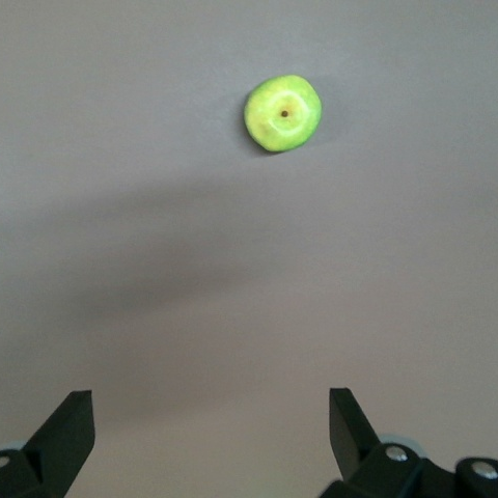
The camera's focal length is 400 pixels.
Operator: How much approach distance remains between the fingertips and the green apple? Give it in metres. Number only.
Robot: 0.268
Operator: What would it take, sideways and vertically, for the arm to point at the green apple? Give it in metres. Number only. Count right and down as positive.
Robot: (0.059, -0.176)
